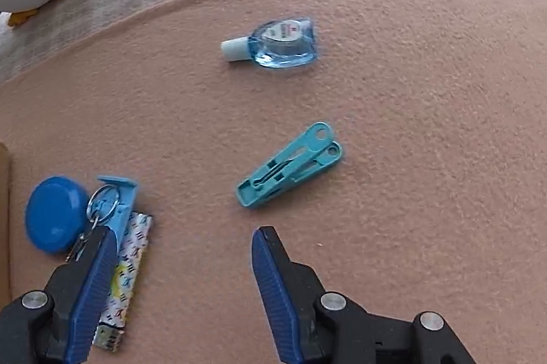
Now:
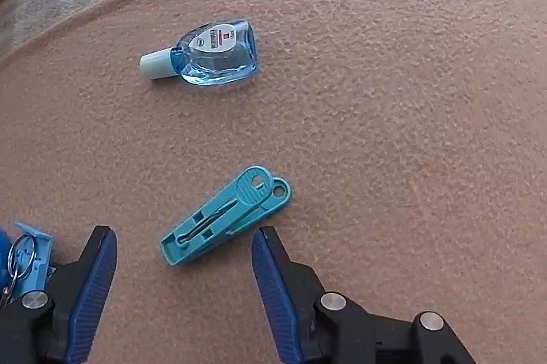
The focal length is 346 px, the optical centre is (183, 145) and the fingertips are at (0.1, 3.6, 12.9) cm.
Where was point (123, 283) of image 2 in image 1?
[196, 226]
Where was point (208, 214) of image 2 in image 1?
[279, 161]
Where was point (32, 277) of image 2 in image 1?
[115, 220]
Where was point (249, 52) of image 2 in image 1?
[310, 43]
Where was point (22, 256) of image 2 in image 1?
[102, 205]
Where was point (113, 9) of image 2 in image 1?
[192, 4]
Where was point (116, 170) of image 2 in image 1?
[196, 132]
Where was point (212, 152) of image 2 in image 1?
[279, 120]
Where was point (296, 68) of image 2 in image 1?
[345, 59]
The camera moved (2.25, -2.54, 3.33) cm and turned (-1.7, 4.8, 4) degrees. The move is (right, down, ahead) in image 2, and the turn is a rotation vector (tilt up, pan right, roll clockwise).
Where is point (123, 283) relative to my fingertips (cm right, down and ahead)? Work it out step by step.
In image 1: (196, 226)
Lens distortion: too large to triangulate
Depth ≈ 14.7 cm
Right of the camera ≈ -2.7 cm
Down from the camera ≈ 6.3 cm
From the fingertips = (right, down, depth) - fingertips = (-2.7, 6.3, 14.7) - (0.1, 3.6, 12.9) = (-2.8, 2.7, 1.8) cm
Is that point where the fingertips would close? no
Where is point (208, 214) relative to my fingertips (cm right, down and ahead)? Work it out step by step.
In image 1: (279, 161)
Lens distortion: small
Corrected for the turn = (279, 161) rotated by (1.7, -4.8, -4) degrees = (249, 145)
Parallax in y = 145 - 214 = -69 px
Pixels from centre = 145 - 145 = 0 px
Depth = (focal length * move down - pixels from centre * move ahead) / parallax = (346 * (-2.54) - 0 * 3.33) / (-69) = (-878.84 - 0) / (-69) = -878.84 / (-69) = 12.7 cm
Right of the camera = (x - centre x) * depth / focal length = (208 - 183) * 12.7 / 346 = 0.9 cm
Down from the camera = (y - centre y) * depth / focal length = (214 - 145) * 12.7 / 346 = 2.5 cm
From the fingertips = (right, down, depth) - fingertips = (0.9, 2.5, 12.7) - (0.1, 3.6, 12.9) = (0.8, -1.1, -0.2) cm
Is that point where the fingertips would close? maybe
